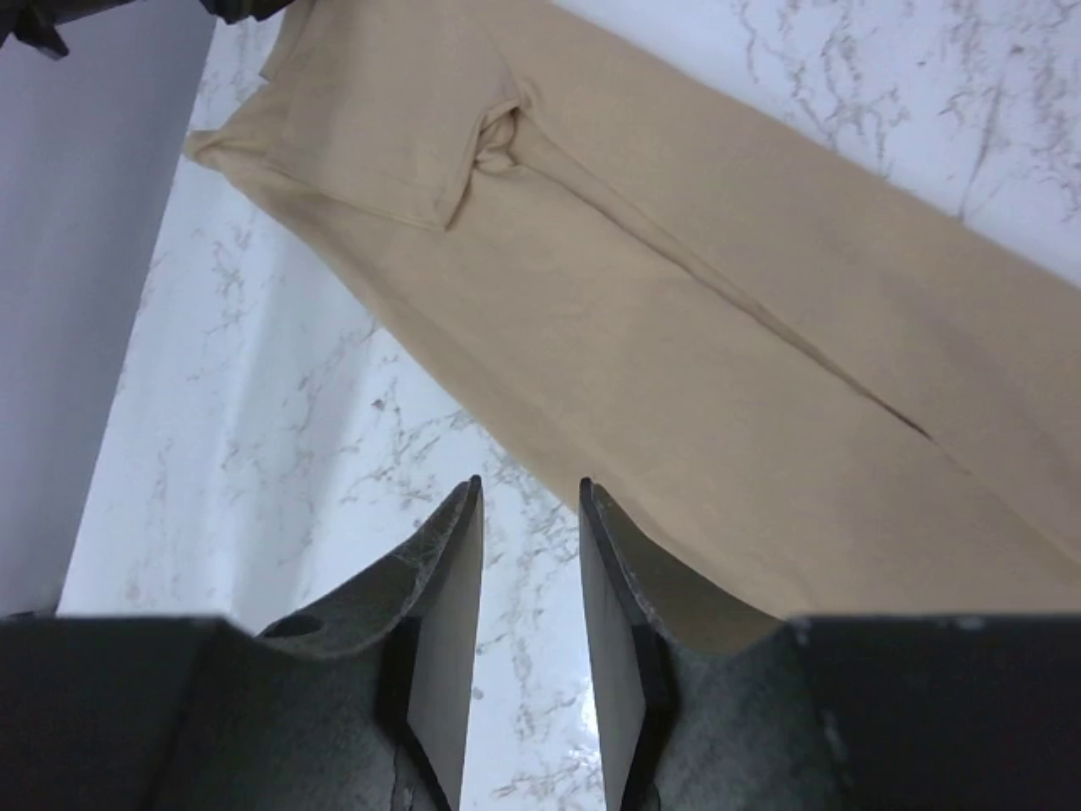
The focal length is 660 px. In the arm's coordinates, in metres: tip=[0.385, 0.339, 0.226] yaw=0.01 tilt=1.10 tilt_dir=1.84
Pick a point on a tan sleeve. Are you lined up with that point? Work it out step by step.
Tan sleeve: pixel (402, 80)
Going straight down, the gripper lands at: (716, 510)
Error right in the image ≈ -0.199 m
Error up in the image ≈ 0.300 m
Image right, in the arm's axes = (cos(yaw), sin(yaw)) = (cos(0.01), sin(0.01)) = (1.000, 0.010)
Image up, in the arm's axes = (-sin(yaw), cos(yaw)) = (-0.010, 1.000)
Move = error right · image right + error up · image up = -0.199 · (1.000, 0.010) + 0.300 · (-0.010, 1.000) = (-0.202, 0.298) m
Target = tip + move = (0.385, 0.339) + (-0.202, 0.298) = (0.183, 0.637) m
Distance to move = √((-0.202)² + 0.298²) = 0.360 m
Lined up (within 0.02 m)? 0.360 ≥ 0.02, so no
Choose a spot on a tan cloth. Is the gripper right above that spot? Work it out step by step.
Tan cloth: pixel (820, 387)
Going straight down, the gripper lands at: (716, 510)
Error right in the image ≈ 0.053 m
Error up in the image ≈ 0.057 m
Image right, in the arm's axes = (cos(yaw), sin(yaw)) = (cos(0.01), sin(0.01)) = (1.000, 0.010)
Image up, in the arm's axes = (-sin(yaw), cos(yaw)) = (-0.010, 1.000)
Move = error right · image right + error up · image up = 0.053 · (1.000, 0.010) + 0.057 · (-0.010, 1.000) = (0.052, 0.058) m
Target = tip + move = (0.385, 0.339) + (0.052, 0.058) = (0.437, 0.397) m
Distance to move = √(0.052² + 0.058²) = 0.078 m
Lined up (within 0.02 m)? 0.078 ≥ 0.02, so no
